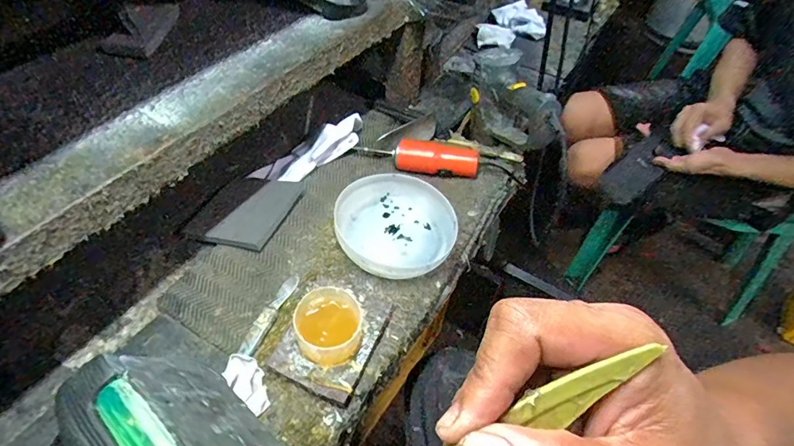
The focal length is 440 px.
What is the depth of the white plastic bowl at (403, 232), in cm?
56.3
